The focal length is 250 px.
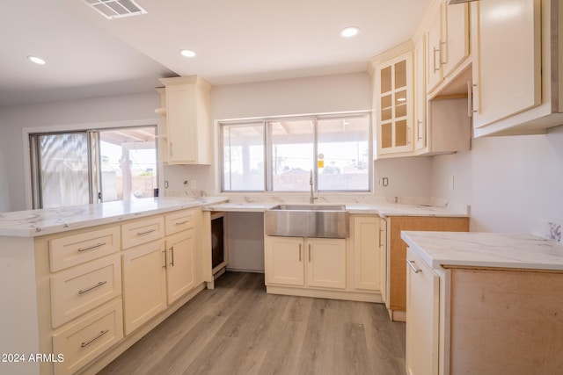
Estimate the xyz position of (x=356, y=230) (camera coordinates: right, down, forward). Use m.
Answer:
(0.70, 0.40, 2.32)

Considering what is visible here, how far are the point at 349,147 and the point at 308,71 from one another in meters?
1.00

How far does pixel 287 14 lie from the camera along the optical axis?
183 cm

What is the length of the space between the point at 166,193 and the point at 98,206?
135 centimetres

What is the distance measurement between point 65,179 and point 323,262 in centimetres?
414

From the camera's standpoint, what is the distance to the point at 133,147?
3.63 meters

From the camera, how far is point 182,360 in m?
1.59

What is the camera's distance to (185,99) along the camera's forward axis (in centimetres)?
295

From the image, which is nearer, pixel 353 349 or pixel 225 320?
pixel 353 349

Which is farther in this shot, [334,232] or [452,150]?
[334,232]

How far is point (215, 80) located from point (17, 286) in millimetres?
2602

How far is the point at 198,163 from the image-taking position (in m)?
3.01

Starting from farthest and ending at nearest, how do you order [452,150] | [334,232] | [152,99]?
1. [152,99]
2. [334,232]
3. [452,150]

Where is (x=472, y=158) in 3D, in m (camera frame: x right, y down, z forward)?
(1.39, -0.21, 1.79)

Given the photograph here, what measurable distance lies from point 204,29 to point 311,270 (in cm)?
232

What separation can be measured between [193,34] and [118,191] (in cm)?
274

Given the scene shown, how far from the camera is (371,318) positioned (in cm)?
208

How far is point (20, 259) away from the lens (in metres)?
1.17

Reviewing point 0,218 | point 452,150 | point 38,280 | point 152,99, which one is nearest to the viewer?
point 38,280

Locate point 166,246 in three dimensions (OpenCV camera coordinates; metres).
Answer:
(-0.97, 0.50, 2.08)

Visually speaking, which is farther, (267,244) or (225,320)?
(267,244)

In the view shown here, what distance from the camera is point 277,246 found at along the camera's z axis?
2.49m

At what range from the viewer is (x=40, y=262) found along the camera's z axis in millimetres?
1179
